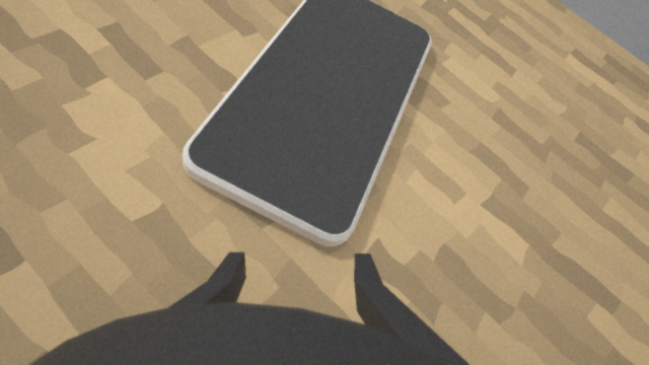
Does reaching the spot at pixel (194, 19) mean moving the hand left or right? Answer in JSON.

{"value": "left"}

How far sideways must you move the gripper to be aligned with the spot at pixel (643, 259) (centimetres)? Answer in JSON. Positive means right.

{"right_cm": 15.8}

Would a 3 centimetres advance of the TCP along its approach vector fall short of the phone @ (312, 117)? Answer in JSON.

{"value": true}

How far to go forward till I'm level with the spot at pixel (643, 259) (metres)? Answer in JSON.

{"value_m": 0.068}

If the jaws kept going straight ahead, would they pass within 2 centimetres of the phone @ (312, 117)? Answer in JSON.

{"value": false}

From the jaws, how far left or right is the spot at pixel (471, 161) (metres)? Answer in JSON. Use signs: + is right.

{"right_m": 0.076}

